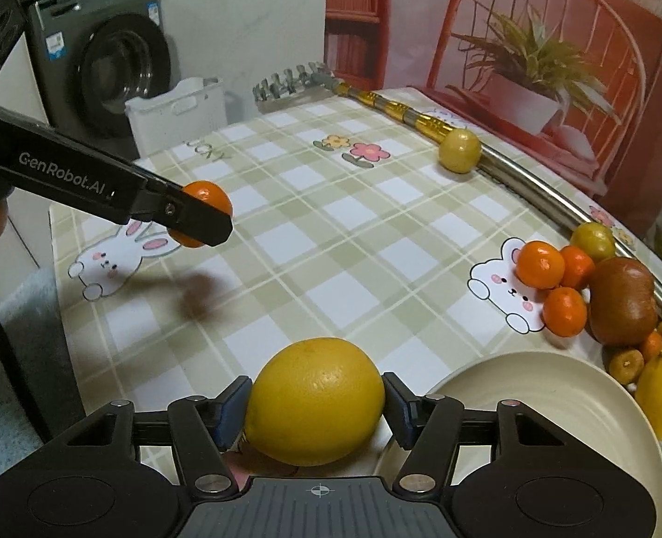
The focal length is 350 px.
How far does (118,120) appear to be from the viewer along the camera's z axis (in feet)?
3.29

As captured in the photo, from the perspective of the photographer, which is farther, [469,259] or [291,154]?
[291,154]

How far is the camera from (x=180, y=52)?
4.005ft

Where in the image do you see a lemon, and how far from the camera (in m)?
[314,400], 0.114 m

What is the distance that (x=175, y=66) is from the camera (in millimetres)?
1267

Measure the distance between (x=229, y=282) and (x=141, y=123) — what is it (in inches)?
40.81

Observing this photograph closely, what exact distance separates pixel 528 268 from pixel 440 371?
0.368 ft

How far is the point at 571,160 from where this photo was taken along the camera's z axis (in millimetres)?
537

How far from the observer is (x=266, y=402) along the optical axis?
0.12 meters

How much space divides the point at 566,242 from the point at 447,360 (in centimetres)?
21.2

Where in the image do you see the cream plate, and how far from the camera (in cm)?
(541, 393), 17.6 cm

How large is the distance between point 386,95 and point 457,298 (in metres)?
0.45

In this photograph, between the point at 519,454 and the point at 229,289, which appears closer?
the point at 519,454

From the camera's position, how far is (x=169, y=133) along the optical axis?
1.04m

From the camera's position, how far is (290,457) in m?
0.11

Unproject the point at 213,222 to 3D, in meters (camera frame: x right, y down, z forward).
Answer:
(-0.059, -0.025, 0.171)

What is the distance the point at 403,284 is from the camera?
10.11 inches

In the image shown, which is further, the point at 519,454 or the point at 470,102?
the point at 470,102

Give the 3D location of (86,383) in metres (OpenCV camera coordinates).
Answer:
(-0.160, 0.071, 0.178)
